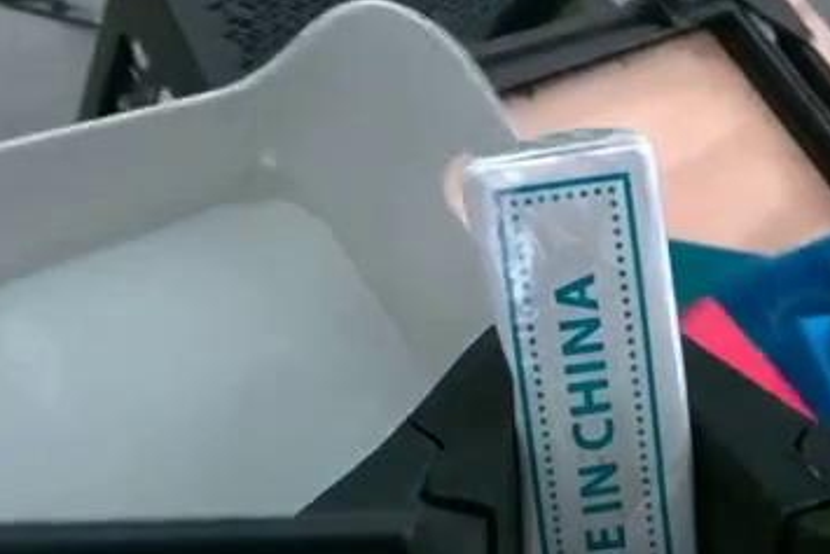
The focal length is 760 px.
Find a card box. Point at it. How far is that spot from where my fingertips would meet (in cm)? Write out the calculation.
Where the fingertips would meet: pixel (576, 352), depth ≈ 11.0 cm
Card box: pixel (588, 496), depth ≈ 7.4 cm
Forward = object depth − fingertip depth = 7.4 − 11.0 = -3.6 cm
Right of the fingertips ≈ -0.2 cm
Down from the fingertips ≈ 0.8 cm
Total distance = √(forward² + right² + down²) = √((-3.6)² + (-0.2)² + 0.8²) = 3.7 cm
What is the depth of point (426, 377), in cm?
22.8
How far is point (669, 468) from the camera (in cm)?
7.4
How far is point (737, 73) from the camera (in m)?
0.456
